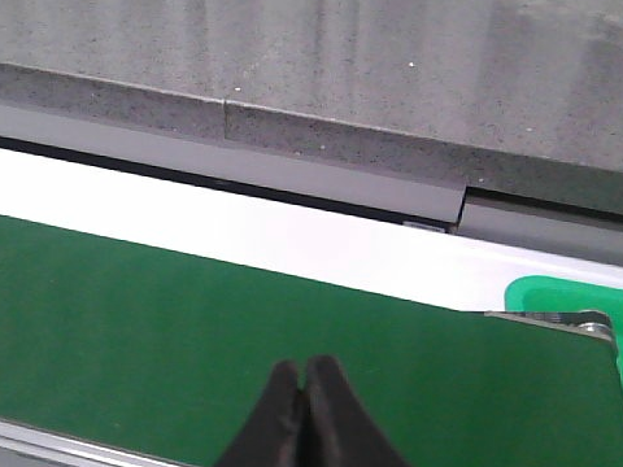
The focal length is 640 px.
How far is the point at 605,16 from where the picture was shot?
2.858ft

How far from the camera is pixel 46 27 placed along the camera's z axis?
632 mm

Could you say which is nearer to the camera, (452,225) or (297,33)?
(452,225)

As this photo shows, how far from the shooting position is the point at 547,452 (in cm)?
31.7

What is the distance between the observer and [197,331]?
14.23 inches

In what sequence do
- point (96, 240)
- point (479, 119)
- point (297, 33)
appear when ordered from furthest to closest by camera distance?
point (297, 33), point (479, 119), point (96, 240)

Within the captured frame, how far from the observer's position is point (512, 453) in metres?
0.315

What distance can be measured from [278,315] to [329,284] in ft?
0.142

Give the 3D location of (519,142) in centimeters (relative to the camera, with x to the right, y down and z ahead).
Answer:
(17.4, -7.6, 53.8)

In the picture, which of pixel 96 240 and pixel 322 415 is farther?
pixel 96 240

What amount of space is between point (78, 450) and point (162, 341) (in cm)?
7.1

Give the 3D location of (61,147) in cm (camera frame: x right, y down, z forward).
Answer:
(-23.9, -8.2, 61.1)

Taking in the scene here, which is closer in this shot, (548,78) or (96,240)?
(96,240)

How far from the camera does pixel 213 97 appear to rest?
547 millimetres

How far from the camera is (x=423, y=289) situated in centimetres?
51.6

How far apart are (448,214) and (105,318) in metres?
0.331

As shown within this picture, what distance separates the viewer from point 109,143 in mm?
597

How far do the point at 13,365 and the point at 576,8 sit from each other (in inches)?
33.33

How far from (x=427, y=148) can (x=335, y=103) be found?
0.305ft

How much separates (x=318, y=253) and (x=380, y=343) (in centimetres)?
18.2

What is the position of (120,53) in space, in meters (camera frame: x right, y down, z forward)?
(-0.180, -0.169, 0.601)

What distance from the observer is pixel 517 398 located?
34.3 centimetres

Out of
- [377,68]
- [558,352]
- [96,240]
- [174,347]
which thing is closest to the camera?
[174,347]
